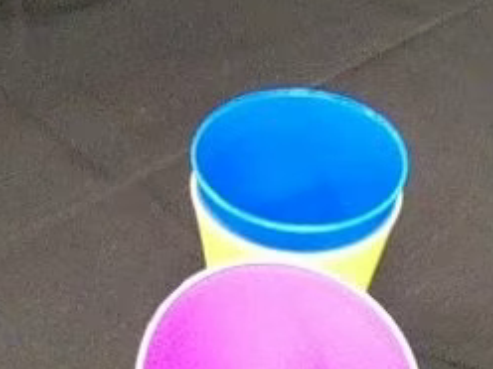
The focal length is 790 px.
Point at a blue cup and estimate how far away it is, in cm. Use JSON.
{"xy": [299, 167], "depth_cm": 26.7}
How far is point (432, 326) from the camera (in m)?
0.30
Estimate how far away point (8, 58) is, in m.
0.44
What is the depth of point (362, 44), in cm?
45.2
